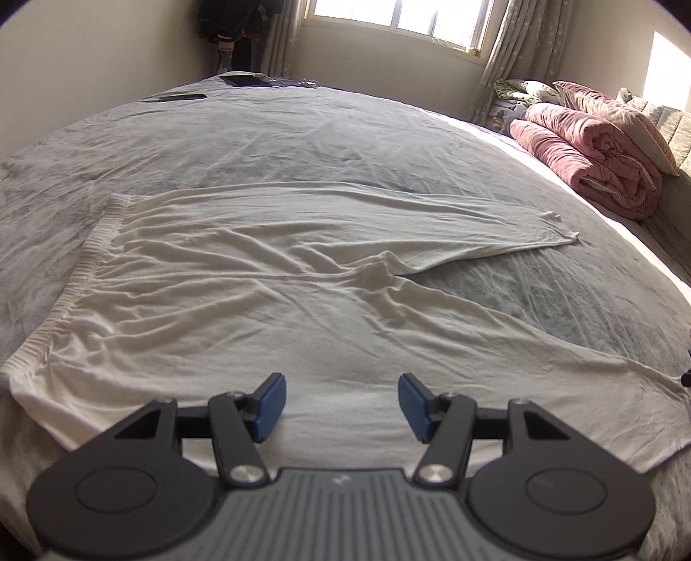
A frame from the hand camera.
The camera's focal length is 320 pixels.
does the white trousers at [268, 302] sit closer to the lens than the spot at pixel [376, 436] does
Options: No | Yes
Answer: No
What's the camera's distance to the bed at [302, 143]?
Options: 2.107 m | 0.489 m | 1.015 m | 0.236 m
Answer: 0.489 m
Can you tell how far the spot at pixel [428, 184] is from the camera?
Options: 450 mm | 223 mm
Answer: 450 mm
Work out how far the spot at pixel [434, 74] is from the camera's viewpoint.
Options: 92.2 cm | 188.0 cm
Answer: 188.0 cm
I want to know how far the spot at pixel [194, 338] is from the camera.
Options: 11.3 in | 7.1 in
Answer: 7.1 in
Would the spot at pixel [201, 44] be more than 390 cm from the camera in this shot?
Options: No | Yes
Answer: No
